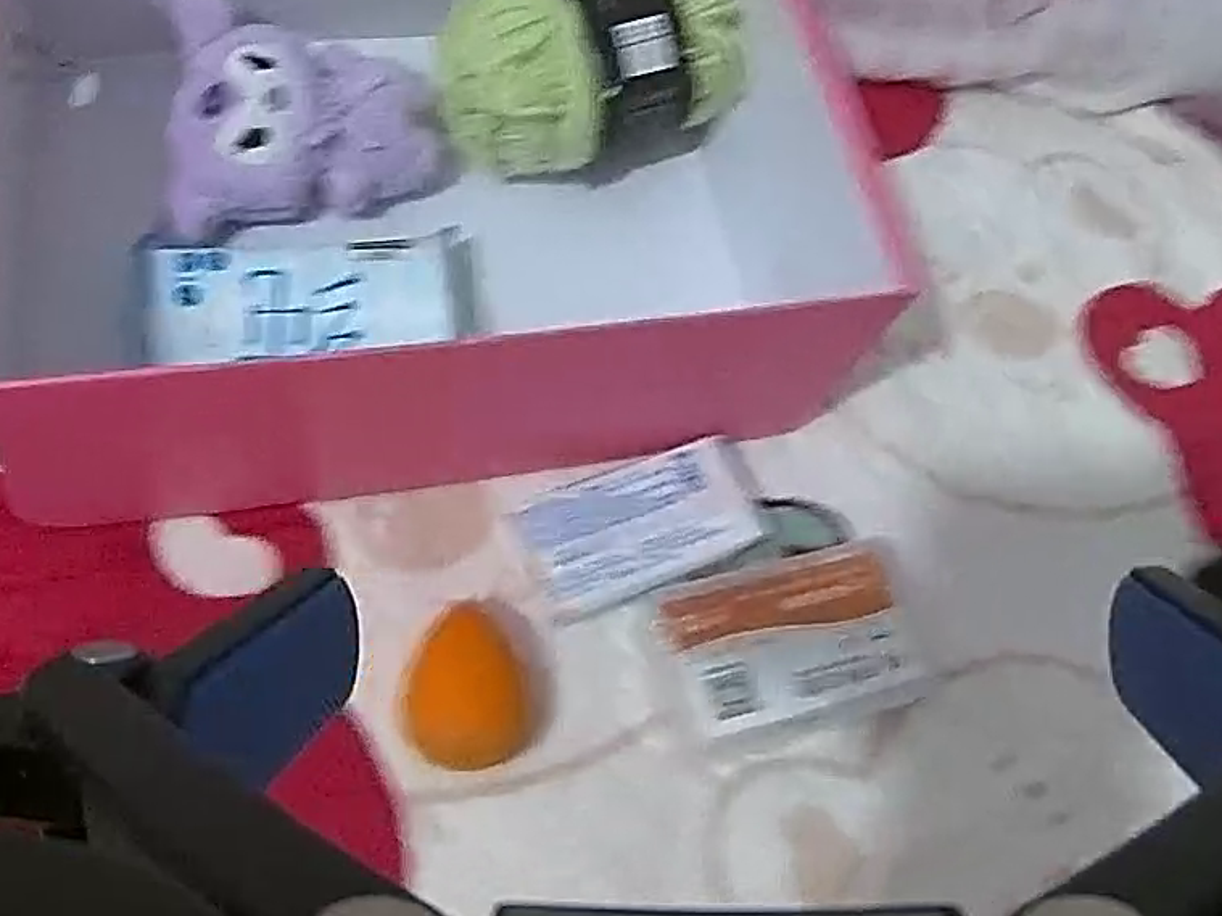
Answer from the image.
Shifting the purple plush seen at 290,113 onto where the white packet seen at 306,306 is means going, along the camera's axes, 0.6 inches to the right, 2.8 inches down and 0.9 inches back.
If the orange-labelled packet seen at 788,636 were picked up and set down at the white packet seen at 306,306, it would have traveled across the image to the left.
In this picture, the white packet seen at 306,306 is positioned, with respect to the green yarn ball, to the left.
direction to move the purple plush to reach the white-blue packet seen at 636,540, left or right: right
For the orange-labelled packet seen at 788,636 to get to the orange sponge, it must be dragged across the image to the left.
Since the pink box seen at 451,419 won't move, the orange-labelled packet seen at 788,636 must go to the left in the image to meet it.
